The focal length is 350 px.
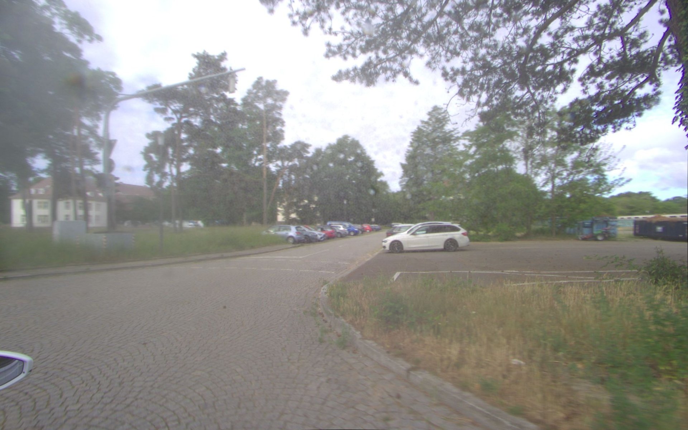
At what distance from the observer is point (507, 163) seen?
23.5 m

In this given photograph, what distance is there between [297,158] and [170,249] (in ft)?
214

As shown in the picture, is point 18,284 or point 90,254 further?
point 90,254

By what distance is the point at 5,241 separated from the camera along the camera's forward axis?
12.3 m

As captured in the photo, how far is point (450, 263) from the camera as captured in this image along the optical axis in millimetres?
12660

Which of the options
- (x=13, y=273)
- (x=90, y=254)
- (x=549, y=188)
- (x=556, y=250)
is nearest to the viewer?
(x=13, y=273)

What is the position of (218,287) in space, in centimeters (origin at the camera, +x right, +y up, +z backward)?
(-301, -151, -840)

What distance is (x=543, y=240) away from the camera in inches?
991

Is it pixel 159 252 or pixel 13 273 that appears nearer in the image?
pixel 13 273

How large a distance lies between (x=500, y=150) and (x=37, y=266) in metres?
26.3

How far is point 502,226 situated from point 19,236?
2594cm

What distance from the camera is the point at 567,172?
82.7 feet

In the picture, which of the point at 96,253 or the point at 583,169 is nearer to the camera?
the point at 96,253

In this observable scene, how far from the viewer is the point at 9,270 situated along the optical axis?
11.5 meters

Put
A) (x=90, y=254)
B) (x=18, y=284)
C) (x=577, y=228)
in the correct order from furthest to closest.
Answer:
(x=577, y=228)
(x=90, y=254)
(x=18, y=284)

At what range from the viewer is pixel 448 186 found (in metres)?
27.7

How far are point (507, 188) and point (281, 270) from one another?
21.2 m

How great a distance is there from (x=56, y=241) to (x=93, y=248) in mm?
1336

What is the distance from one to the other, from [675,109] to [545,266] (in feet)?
23.3

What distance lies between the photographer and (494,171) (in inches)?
1077

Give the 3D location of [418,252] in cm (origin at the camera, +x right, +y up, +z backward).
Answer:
(394, -158, -1868)

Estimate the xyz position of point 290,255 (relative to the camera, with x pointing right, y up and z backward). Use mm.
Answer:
(-2589, -1580, -16922)

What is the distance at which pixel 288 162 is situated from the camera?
76.2 meters
